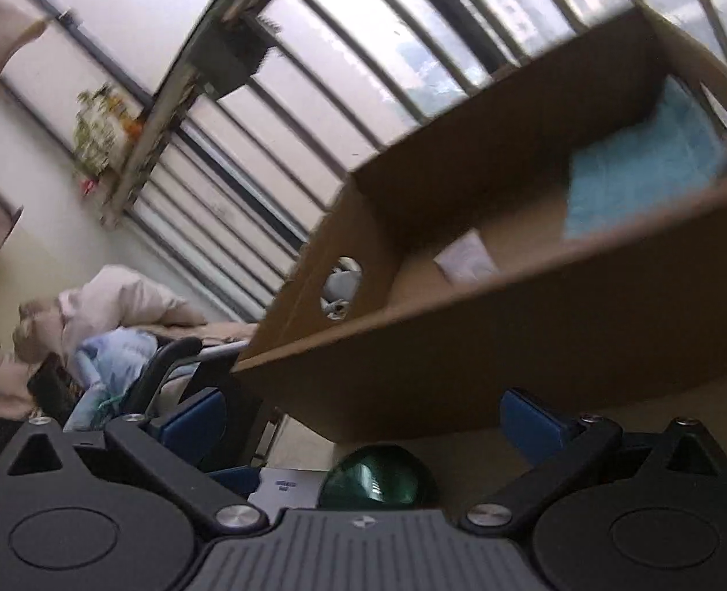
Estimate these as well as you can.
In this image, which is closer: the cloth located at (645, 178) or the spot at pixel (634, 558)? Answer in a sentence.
Between the cloth located at (645, 178) and the spot at pixel (634, 558), the lens is nearest to the spot at pixel (634, 558).

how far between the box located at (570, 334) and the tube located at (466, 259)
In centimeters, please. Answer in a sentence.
The distance separating the box located at (570, 334) and the tube located at (466, 259) is roughly 21.8 centimeters.

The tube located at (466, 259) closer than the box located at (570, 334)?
No.

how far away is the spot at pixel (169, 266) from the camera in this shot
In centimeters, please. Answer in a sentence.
From where the picture was taken, the spot at pixel (169, 266) is about 154.1 centimeters away.

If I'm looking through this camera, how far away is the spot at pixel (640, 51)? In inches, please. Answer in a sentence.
The estimated depth of the spot at pixel (640, 51) from the camera is 10.3 inches.

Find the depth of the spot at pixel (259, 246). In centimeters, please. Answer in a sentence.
Measured from the camera, the spot at pixel (259, 246) is 124.0 centimeters away.

